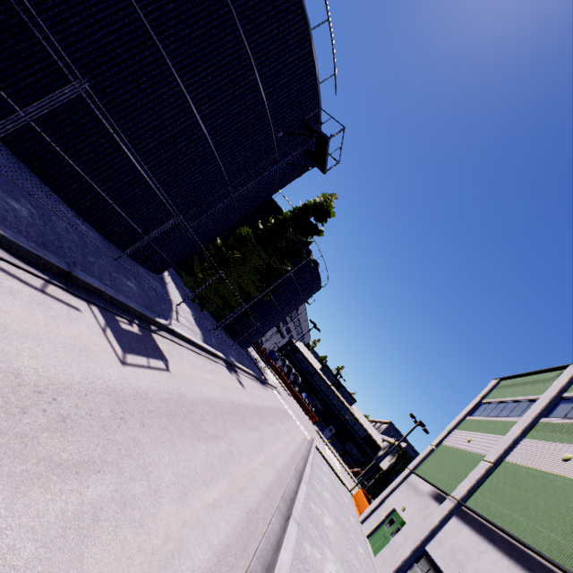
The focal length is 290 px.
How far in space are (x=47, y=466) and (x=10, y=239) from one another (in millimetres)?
4351

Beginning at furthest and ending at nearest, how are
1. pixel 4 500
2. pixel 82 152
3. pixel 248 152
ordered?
pixel 248 152 > pixel 82 152 > pixel 4 500

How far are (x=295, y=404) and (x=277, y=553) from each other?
162 ft

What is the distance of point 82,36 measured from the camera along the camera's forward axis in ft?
30.0

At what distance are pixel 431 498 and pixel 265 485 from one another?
40.7ft

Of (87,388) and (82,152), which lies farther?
(82,152)

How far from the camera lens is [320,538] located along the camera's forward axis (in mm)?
10969

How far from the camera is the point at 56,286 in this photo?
618 cm

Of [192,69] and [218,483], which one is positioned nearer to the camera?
[218,483]

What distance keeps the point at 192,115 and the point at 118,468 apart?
12.1 meters

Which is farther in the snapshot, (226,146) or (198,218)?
(198,218)

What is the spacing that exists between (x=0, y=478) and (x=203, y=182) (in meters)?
12.8

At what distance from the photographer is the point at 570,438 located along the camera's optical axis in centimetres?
1169

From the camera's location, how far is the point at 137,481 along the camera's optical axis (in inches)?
170

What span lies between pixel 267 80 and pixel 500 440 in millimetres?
20999

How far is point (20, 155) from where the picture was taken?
9.45 m

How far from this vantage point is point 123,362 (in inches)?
255

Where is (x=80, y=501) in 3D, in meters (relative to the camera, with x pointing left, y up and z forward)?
(2.38, -2.48, 3.30)

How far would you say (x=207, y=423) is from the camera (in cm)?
834

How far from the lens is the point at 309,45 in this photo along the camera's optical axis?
1257 centimetres

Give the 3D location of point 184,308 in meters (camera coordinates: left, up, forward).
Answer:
(6.34, -1.37, 17.88)

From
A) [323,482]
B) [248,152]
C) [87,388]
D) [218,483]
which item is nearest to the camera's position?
[87,388]

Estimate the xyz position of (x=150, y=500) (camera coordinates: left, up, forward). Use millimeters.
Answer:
(2034, -3203, 4297)
